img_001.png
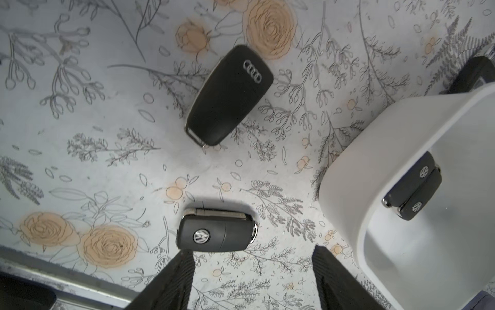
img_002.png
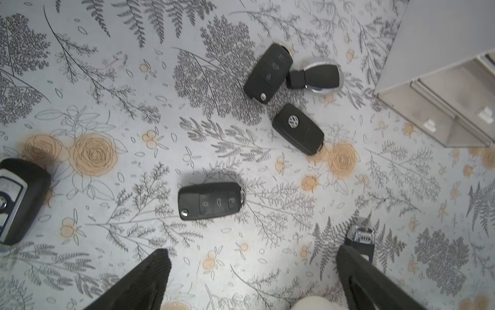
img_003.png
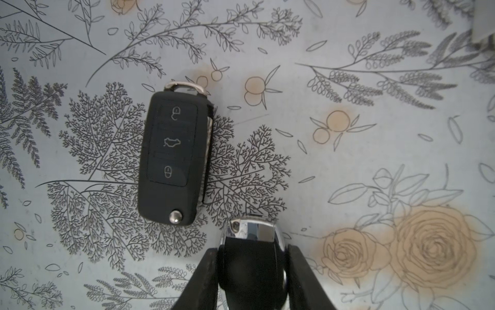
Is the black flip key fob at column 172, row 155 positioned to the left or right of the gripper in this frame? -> left
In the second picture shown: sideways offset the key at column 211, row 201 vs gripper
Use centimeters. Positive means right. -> -4.0
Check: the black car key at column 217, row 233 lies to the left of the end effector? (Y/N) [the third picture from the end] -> Y
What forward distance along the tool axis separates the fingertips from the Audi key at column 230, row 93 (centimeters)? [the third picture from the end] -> 5.6
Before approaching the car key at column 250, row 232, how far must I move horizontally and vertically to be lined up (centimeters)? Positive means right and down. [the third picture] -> 0.0, -1.8
